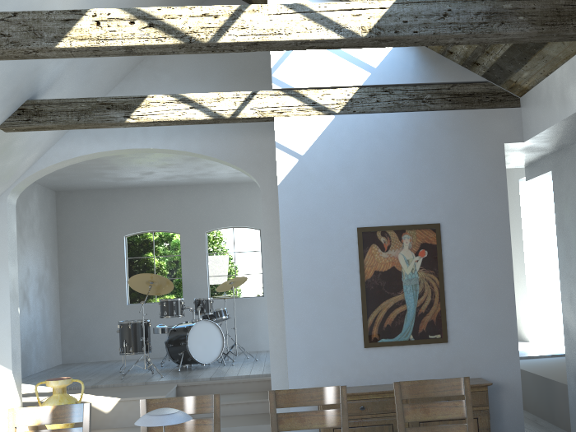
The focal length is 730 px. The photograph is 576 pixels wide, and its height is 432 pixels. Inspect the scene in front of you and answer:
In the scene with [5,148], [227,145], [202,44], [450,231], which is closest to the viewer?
[202,44]

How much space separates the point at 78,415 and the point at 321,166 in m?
3.06

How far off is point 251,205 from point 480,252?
272 inches

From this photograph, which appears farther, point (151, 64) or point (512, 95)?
point (151, 64)

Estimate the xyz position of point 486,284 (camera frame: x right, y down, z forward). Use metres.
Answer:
(1.75, 0.60, 6.32)

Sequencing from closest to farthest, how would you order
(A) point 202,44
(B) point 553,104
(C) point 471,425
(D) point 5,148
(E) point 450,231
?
(C) point 471,425 → (A) point 202,44 → (B) point 553,104 → (E) point 450,231 → (D) point 5,148

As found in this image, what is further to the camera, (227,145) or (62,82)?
(227,145)

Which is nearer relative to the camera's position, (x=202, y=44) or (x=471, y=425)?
(x=471, y=425)

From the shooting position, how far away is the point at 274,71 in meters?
6.47

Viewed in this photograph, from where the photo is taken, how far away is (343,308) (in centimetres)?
628

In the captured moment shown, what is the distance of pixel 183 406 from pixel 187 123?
9.77 ft

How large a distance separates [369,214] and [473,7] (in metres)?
2.29

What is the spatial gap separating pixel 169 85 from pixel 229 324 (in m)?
5.86

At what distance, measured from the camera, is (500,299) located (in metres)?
6.31

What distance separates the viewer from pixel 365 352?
6.25 m

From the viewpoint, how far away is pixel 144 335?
32.3ft

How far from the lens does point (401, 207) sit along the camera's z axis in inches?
251

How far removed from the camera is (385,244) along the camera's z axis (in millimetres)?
6336

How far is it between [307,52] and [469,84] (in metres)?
1.48

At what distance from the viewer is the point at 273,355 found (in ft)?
24.6

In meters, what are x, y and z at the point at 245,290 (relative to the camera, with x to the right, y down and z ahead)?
(-0.74, 1.30, 12.79)

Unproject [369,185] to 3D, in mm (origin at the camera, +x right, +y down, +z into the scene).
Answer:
(713, -267, 6389)

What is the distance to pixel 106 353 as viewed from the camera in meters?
12.6
